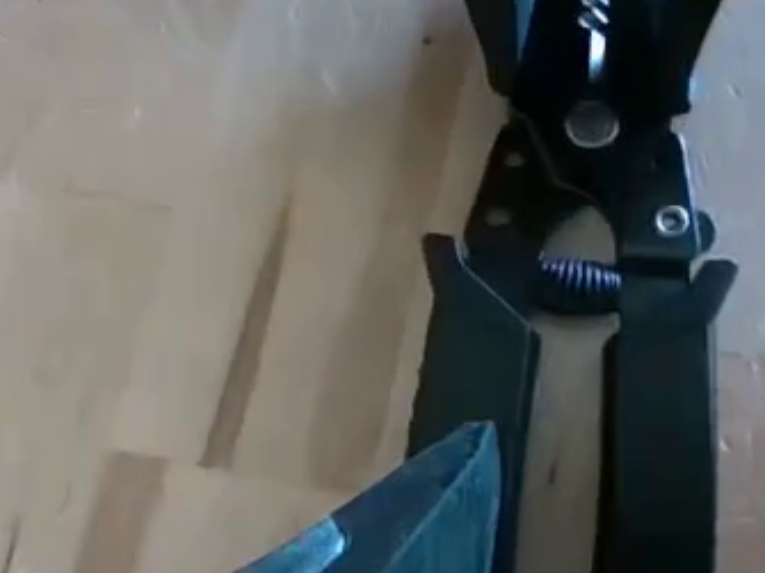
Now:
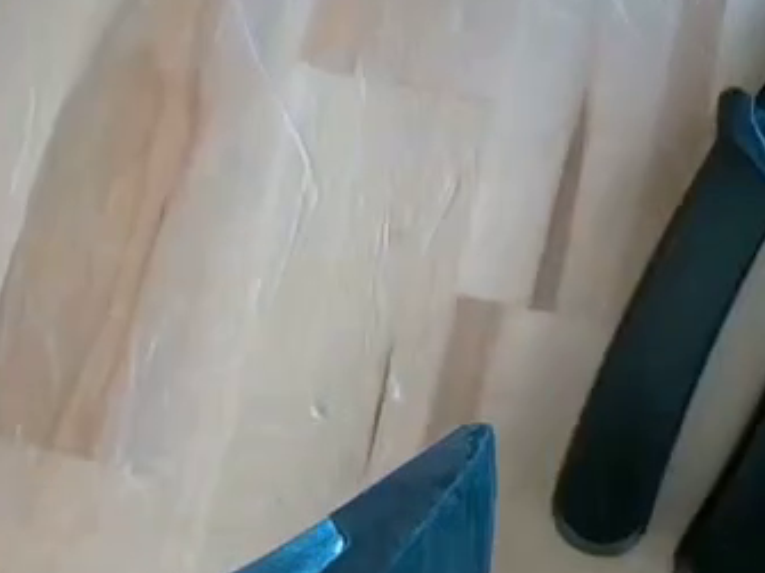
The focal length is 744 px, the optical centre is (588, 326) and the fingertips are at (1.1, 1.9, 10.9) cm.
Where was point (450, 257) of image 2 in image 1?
[105, 406]
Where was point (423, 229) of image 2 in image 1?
[73, 370]
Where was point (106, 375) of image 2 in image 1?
out of view
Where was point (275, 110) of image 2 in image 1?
out of view
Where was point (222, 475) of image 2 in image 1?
out of view
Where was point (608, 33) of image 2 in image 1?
[319, 124]
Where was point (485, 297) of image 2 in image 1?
[146, 453]
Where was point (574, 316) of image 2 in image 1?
[254, 474]
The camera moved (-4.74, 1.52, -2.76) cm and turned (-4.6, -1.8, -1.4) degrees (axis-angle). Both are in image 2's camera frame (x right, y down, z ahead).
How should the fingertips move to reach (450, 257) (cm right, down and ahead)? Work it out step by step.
In image 1: (105, 406)
Lens distortion: small
Corrected for the turn = (105, 406) rotated by (4.6, 1.8, 1.4) degrees = (139, 334)
Shift in x = 139 - 450 = -311 px
Pixels from centre = 139 - 588 = -449 px
Depth = (focal length * move right - pixels from centre * move ahead) / shift = (744 * (-4.74) - (-449) * (-2.76)) / (-311) = (-3526.56 - 1239.24) / (-311) = -4765.8 / (-311) = 15.3 cm
Right of the camera = (x - centre x) * depth / focal length = (450 - 588) * 15.3 / 744 = -2.8 cm
Down from the camera = (y - centre y) * depth / focal length = (257 - 326) * 15.3 / 744 = -1.4 cm
Offset = (right, down, depth) - fingertips = (-2.8, -1.4, 15.3) - (1.1, 1.9, 10.9) = (-3.9, -3.3, 4.4) cm
Would the fingertips close on that exact spot? no
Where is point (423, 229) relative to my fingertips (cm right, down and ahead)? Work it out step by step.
In image 1: (73, 370)
Lens distortion: small
Corrected for the turn = (73, 370) rotated by (4.6, 1.8, 1.4) degrees = (107, 298)
Shift in x = 107 - 423 = -316 px
Pixels from centre = 107 - 588 = -481 px
Depth = (focal length * move right - pixels from centre * move ahead) / shift = (744 * (-4.74) - (-481) * (-2.76)) / (-316) = (-3526.56 - 1327.56) / (-316) = -4854.12 / (-316) = 15.4 cm
Right of the camera = (x - centre x) * depth / focal length = (423 - 588) * 15.4 / 744 = -3.4 cm
Down from the camera = (y - centre y) * depth / focal length = (229 - 326) * 15.4 / 744 = -2.0 cm
Offset = (right, down, depth) - fingertips = (-3.4, -2.0, 15.4) - (1.1, 1.9, 10.9) = (-4.5, -3.9, 4.5) cm
Would the fingertips close on that exact spot? no
